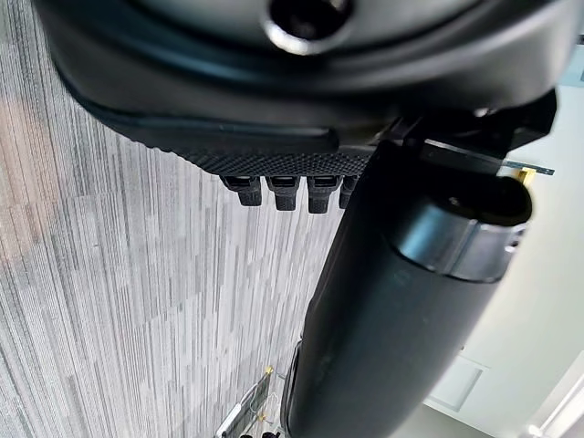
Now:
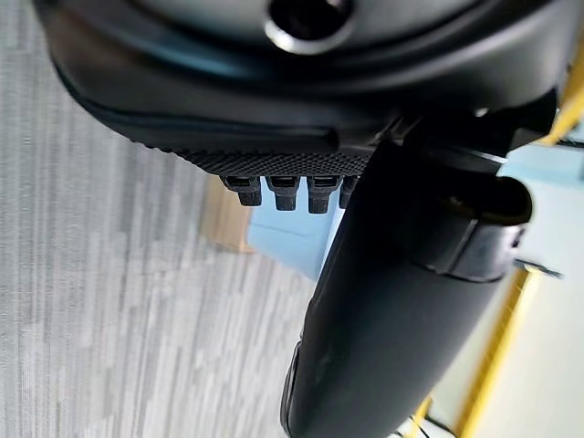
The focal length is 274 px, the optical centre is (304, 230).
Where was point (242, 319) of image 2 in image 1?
[276, 227]
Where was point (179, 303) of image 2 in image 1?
[234, 208]
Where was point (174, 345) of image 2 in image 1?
[234, 243]
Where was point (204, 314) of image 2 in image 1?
[251, 220]
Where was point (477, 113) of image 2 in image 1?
on the gripper
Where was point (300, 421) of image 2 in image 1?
on the gripper
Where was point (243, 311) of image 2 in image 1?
[276, 220]
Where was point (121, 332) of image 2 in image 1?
[201, 228]
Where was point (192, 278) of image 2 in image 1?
hidden
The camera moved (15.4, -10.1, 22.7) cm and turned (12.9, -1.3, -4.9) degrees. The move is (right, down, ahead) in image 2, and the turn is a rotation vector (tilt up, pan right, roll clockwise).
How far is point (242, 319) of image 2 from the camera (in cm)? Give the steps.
Same point in image 1: (276, 227)
Lens distortion: small
Without the rotation = (276, 227) rotated by (-12.9, 1.3, 4.9) degrees = (279, 287)
Parallax in x = 279 - 242 = 37 px
Pixels from centre = 279 - 304 = -25 px
Depth = (focal length * move right - pixels from centre * move ahead) / parallax = (274 * 15.4 - (-25) * 22.7) / 37 = (4219.6 - (-567.5)) / 37 = 4787.1 / 37 = 129.4 cm
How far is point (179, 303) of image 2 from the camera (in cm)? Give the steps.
Same point in image 1: (234, 208)
Lens distortion: small
Without the rotation = (234, 208) rotated by (-12.9, 1.3, 4.9) degrees = (240, 264)
Parallax in x = 240 - 179 = 61 px
Pixels from centre = 240 - 304 = -64 px
Depth = (focal length * move right - pixels from centre * move ahead) / parallax = (274 * 15.4 - (-64) * 22.7) / 61 = (4219.6 - (-1452.8)) / 61 = 5672.4 / 61 = 93.0 cm
